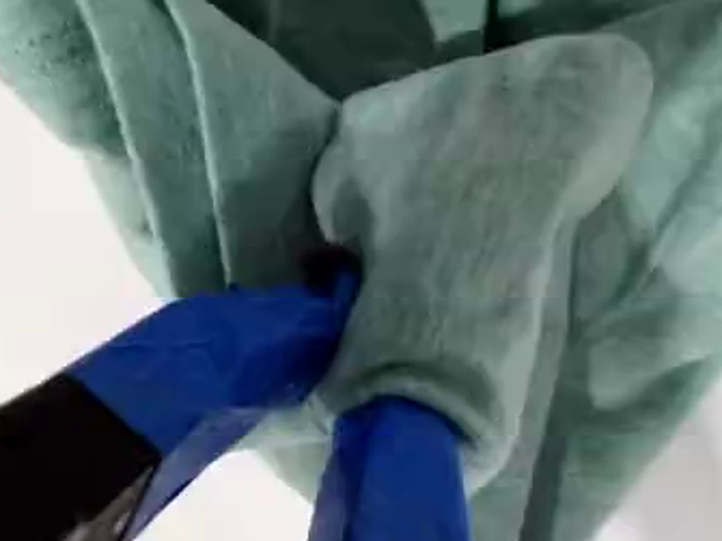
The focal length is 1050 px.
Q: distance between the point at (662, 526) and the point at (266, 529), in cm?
I'd say 10.5 cm.
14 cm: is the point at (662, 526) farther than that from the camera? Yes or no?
Yes.
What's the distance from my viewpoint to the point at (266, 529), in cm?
Estimated at 27.4 cm.
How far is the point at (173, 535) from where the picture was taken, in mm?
Somewhere near 290 mm.
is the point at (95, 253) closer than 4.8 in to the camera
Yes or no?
No.
